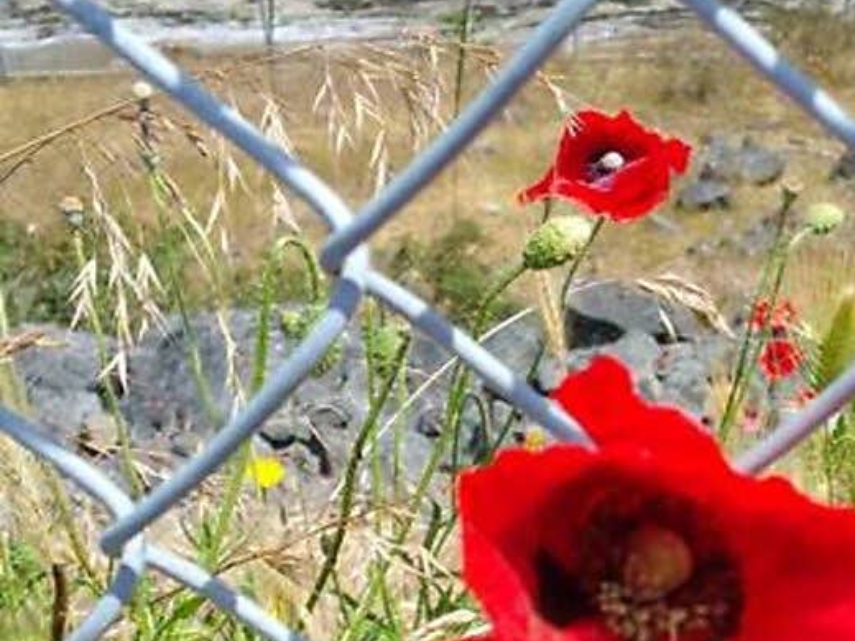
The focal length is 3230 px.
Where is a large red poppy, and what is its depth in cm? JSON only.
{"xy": [679, 628], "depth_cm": 46.7}
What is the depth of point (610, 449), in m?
0.445
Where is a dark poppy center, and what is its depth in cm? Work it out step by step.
Position in the image: (647, 589)
Edges: (549, 543), (732, 636)
Apparent span = √((732 − 549)² + (636 − 543)²) = 205 px
True span ≈ 2.9 cm
Distance = focal length × true span / apparent span = 3230 × 2.9 / 205 = 45.7 cm
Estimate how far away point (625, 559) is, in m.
0.465
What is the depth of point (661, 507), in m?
0.456
